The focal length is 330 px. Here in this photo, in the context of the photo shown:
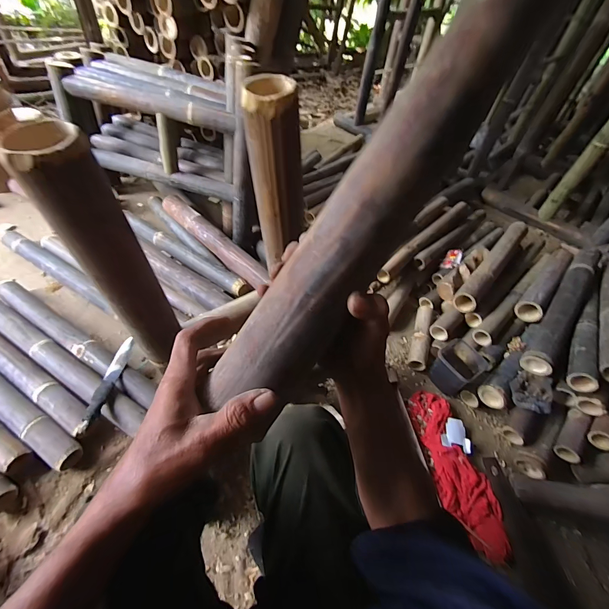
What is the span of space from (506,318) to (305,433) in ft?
2.831

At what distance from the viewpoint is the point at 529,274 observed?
3.792 ft

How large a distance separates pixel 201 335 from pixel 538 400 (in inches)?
35.31

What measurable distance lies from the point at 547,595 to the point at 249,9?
164.7 cm

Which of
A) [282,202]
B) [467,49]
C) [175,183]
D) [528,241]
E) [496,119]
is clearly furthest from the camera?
[496,119]

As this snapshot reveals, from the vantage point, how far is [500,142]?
194.5 centimetres

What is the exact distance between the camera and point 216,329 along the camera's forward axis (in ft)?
1.107

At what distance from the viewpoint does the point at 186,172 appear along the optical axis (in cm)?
112.0

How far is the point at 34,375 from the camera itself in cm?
79.3

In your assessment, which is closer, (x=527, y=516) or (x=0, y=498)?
(x=0, y=498)

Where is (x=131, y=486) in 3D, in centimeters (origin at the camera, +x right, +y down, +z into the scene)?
(-12.4, 13.0, 23.3)

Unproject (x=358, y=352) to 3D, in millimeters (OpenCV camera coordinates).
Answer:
(54, 48, 329)

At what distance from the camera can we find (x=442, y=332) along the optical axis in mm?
993

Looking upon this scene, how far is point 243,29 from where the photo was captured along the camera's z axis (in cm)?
105.2

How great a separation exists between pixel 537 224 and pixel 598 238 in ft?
0.788

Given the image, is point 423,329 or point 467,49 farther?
point 423,329

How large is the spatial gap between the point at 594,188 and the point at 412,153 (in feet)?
7.208

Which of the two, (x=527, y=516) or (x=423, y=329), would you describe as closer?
(x=527, y=516)

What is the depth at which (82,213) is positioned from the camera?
0.961 feet

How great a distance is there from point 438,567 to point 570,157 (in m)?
2.231

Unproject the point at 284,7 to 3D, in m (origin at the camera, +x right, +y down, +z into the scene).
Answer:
(-0.062, -0.906, 0.991)

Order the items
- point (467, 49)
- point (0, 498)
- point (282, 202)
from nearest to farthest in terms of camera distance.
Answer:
point (467, 49) → point (282, 202) → point (0, 498)

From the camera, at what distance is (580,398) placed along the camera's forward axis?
0.810 meters
